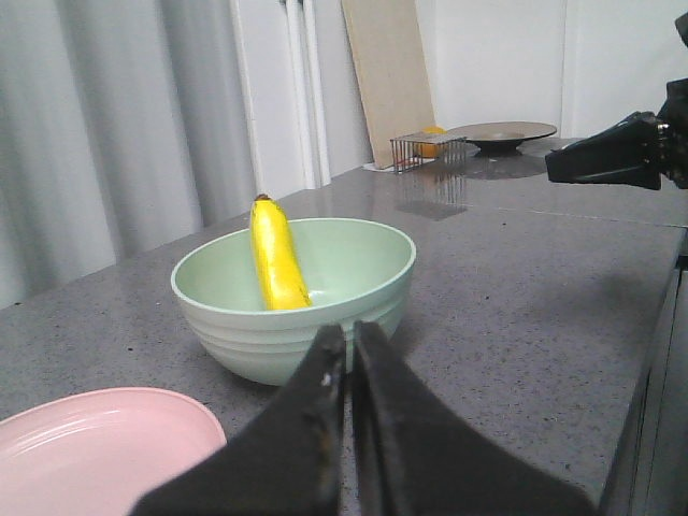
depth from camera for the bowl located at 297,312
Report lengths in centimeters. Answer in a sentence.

Along the camera's viewing axis, the bowl located at 297,312 is 34.1 centimeters out.

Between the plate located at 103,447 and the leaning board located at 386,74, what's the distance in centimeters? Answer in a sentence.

The direct distance between the plate located at 103,447 and the leaning board located at 386,74 works out to 93.6 centimeters.

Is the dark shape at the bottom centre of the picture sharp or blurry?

It is blurry and looks partly see-through, while most of the scene behind it is clear.

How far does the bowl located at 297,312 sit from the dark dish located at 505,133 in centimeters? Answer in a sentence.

The dark dish located at 505,133 and the bowl located at 297,312 sit about 101.6 centimeters from each other.

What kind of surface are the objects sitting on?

They are on a smooth, dark grey countertop or table.

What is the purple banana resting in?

The banana is yellow, and it's in a pale green bowl.

